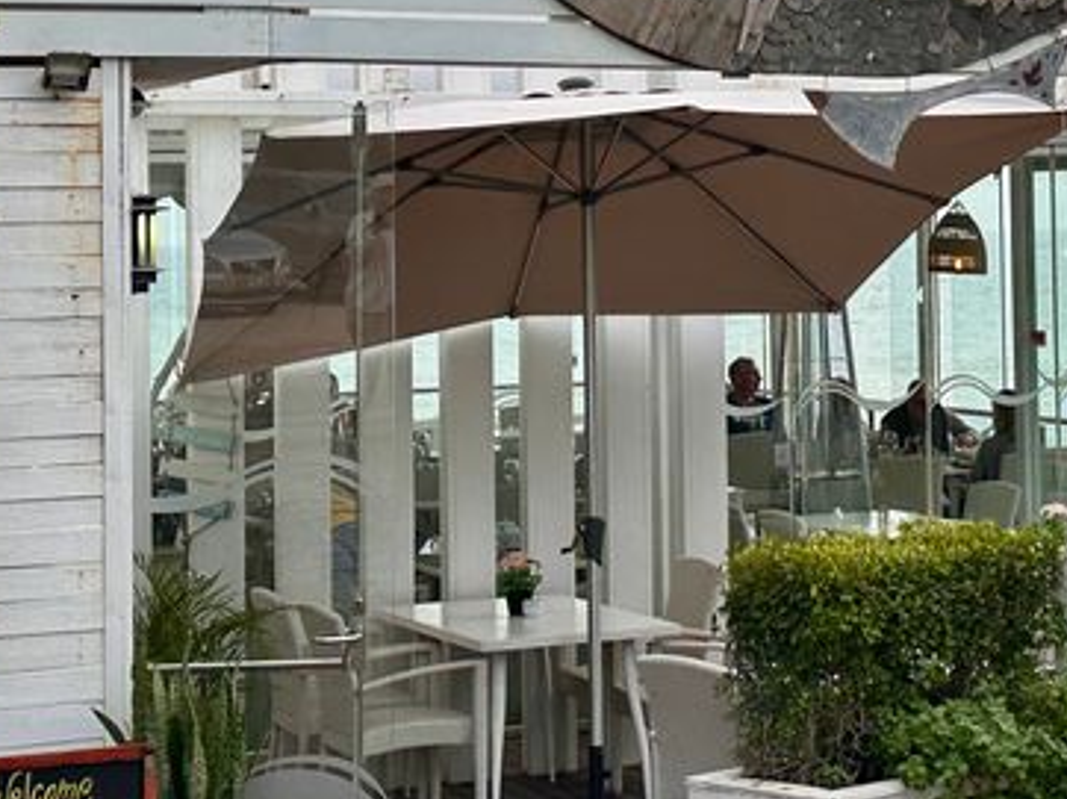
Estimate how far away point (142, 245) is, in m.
8.562
